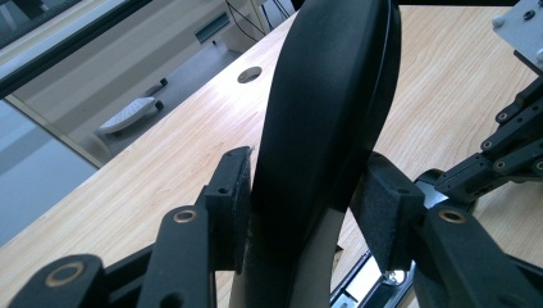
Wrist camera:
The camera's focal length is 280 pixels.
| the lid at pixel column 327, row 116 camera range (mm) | 76 |
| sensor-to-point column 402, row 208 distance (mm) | 71 |
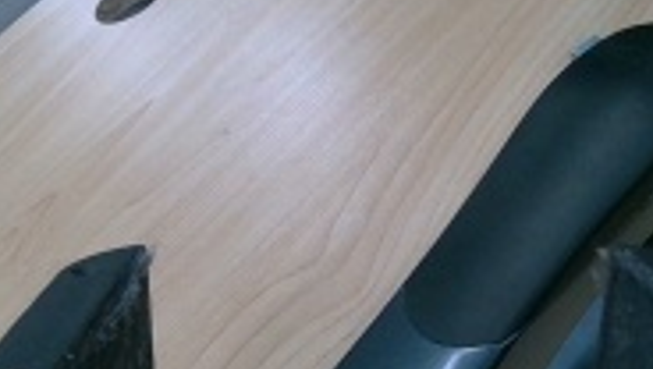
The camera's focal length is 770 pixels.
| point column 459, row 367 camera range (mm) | 149 |
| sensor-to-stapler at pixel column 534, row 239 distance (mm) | 157 |
